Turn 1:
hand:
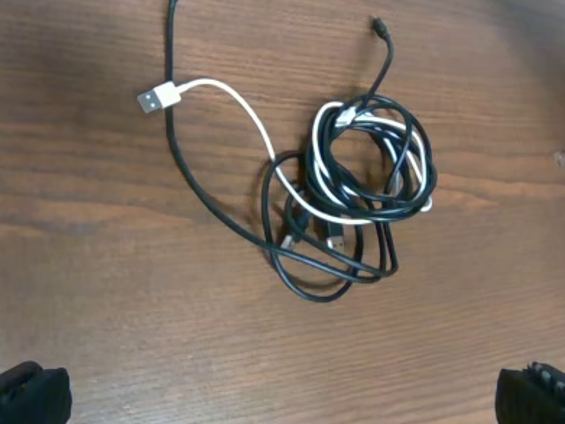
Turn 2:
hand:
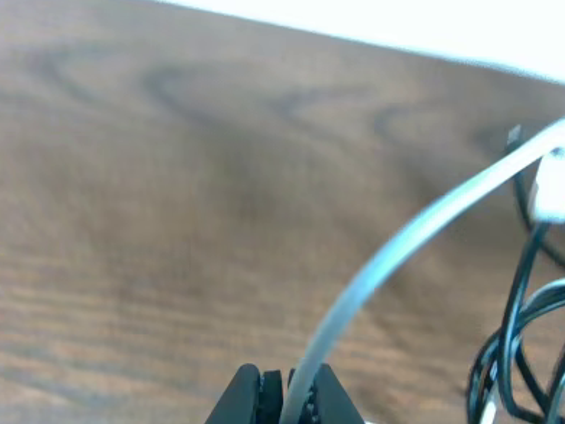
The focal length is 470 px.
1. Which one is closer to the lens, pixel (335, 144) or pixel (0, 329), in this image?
pixel (0, 329)
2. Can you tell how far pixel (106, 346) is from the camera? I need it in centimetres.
30.4
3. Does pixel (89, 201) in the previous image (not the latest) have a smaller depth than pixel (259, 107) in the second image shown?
yep
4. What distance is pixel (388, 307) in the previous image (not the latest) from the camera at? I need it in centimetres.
35.9
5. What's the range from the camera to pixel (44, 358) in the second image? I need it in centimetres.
29.2
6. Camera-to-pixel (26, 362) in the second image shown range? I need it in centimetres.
28.9
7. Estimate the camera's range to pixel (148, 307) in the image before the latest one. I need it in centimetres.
28.6
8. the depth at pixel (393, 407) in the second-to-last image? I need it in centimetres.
34.1
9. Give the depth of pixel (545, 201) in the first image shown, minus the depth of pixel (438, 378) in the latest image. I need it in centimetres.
11.5
